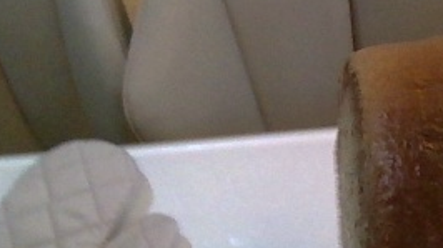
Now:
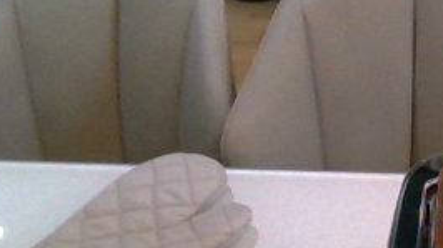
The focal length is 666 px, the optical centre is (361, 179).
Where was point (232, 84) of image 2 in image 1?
[121, 10]
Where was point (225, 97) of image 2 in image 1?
[117, 35]
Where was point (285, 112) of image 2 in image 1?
[196, 51]
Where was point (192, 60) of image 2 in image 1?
out of view
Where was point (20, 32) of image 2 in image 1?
out of view
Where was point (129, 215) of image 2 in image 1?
out of view
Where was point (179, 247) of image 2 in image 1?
out of view
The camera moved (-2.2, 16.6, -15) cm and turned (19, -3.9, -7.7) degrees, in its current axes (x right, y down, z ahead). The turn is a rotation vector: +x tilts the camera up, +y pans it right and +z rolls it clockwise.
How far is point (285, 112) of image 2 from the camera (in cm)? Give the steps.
Same point in image 1: (196, 51)
Lens distortion: small
Without the rotation = (196, 51) rotated by (-19, 3.9, 7.7) degrees = (249, 256)
Disparity in y = 256 - 112 = 144 px
Pixels from centre = 256 - 179 = 77 px
Depth = (focal length * move down - pixels from centre * move ahead) / disparity = (666 * 16.6 - 77 * (-15)) / 144 = (11055.6 - (-1155)) / 144 = 12210.6 / 144 = 84.8 cm
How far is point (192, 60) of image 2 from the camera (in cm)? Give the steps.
Same point in image 1: out of view, so can't triangulate
Depth by eye ≈ 90.4 cm
